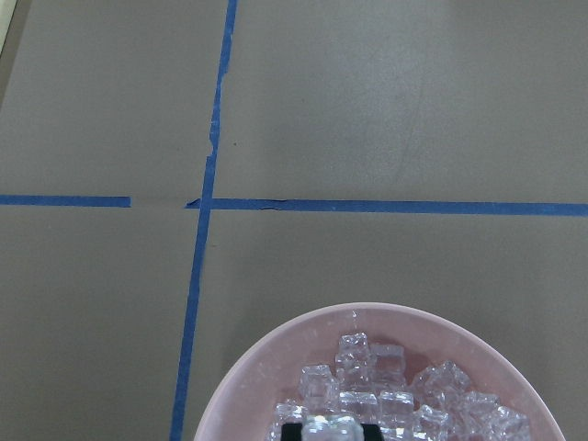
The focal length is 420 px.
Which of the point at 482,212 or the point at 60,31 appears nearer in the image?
the point at 482,212

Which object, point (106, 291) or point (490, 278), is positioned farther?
point (106, 291)

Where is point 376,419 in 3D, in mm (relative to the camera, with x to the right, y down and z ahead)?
(53, 130, 276)

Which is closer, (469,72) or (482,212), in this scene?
(482,212)

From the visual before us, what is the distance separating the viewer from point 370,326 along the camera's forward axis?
26.0cm

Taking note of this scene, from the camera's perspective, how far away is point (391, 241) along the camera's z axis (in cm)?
35.0

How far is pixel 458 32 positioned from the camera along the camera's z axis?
392 millimetres

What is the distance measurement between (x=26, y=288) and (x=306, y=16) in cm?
36.8

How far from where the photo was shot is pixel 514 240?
33.7 cm

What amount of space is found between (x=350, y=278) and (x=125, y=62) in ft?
1.038

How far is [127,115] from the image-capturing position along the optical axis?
41.8 cm

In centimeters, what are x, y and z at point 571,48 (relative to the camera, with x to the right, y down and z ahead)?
(24.4, -15.1, 37.3)

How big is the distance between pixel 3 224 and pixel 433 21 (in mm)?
452

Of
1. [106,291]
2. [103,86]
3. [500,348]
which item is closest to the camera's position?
[500,348]

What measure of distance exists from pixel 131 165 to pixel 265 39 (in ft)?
0.590

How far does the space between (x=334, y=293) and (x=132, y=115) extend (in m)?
0.262

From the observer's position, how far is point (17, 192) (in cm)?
41.3

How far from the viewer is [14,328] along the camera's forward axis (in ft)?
1.231

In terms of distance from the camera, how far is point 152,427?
0.336m

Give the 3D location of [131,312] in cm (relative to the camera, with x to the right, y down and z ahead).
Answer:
(-14.0, 8.0, 36.4)

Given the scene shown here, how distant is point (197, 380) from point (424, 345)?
18.2 centimetres

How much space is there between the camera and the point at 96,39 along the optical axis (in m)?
0.450

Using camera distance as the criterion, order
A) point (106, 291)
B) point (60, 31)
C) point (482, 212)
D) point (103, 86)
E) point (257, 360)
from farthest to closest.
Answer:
point (60, 31), point (103, 86), point (106, 291), point (482, 212), point (257, 360)
